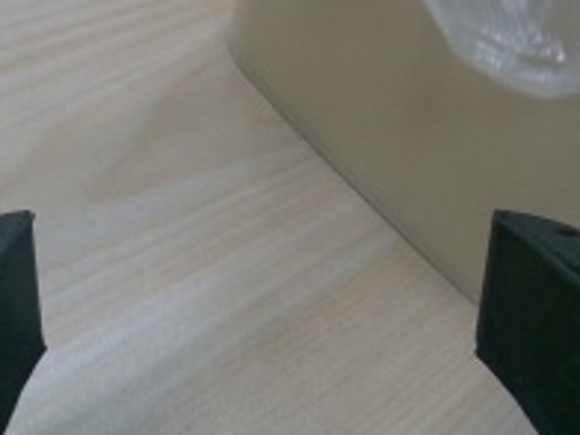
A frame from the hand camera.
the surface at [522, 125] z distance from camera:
14.4 centimeters.
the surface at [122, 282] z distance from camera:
15.0 centimeters.
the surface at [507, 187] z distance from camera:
15.4 centimeters.
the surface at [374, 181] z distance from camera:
18.3 centimeters.
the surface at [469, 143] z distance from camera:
15.6 centimeters.
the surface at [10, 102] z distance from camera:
17.0 centimeters.
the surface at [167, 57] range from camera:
19.8 centimeters.
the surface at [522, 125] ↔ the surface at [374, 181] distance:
4.8 centimeters.
